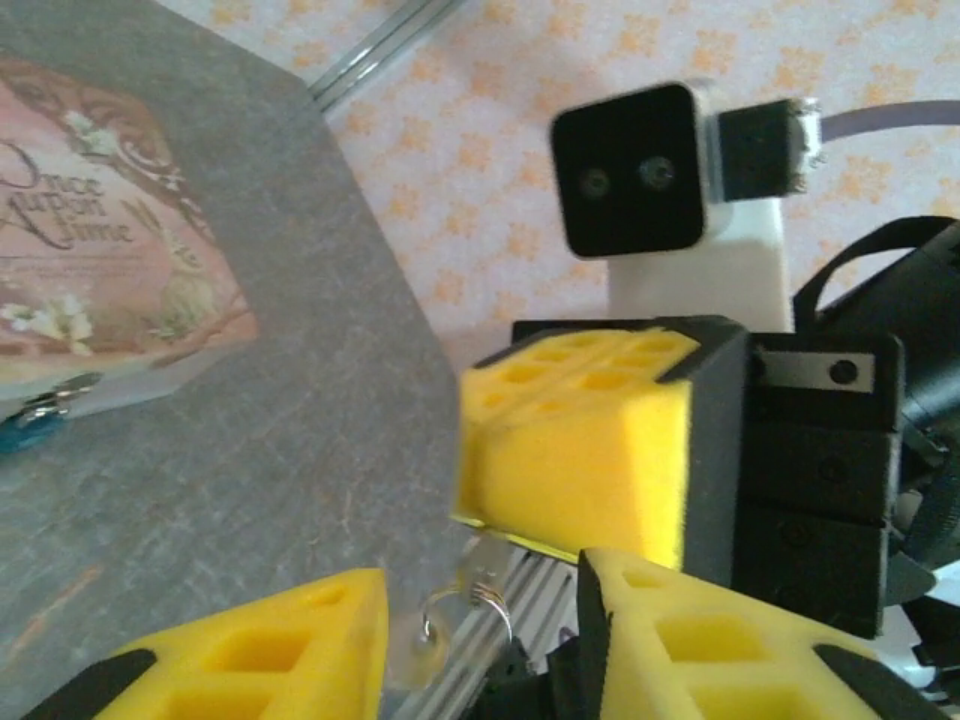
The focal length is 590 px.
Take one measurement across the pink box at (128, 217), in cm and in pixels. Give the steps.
Actual size ~ 19.2 cm
Opposite edges: (128, 96), (128, 402)
Size in the image = 402 - 96 = 306 px
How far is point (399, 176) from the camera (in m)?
0.85
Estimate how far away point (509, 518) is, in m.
0.10
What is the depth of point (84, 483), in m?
0.32
